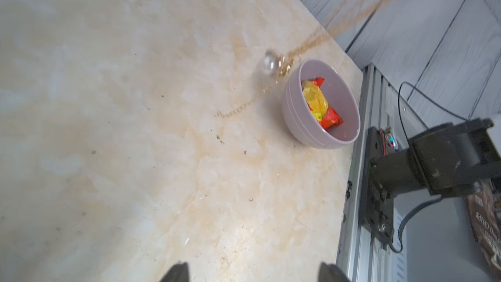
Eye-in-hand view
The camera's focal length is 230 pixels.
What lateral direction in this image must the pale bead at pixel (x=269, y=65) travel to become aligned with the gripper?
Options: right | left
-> left
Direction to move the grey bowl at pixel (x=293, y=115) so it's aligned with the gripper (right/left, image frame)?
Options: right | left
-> left
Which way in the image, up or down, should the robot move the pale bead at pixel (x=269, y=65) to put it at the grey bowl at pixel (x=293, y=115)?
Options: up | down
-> down
